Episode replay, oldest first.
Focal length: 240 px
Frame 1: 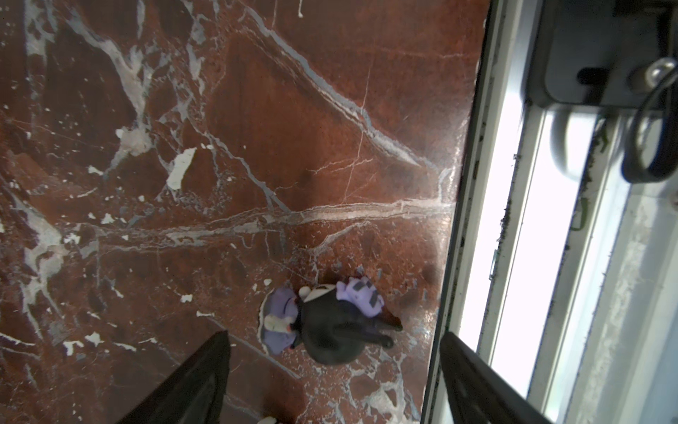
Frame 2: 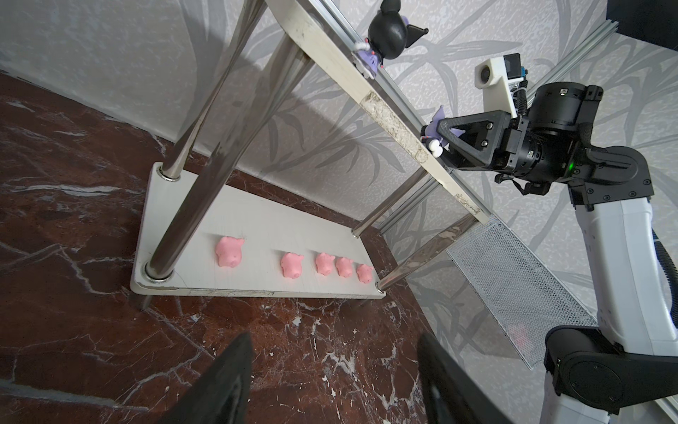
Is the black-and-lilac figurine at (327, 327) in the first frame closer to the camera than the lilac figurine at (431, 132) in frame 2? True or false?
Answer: True.
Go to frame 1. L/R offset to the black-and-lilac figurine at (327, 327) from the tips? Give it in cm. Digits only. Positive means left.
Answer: 0.4
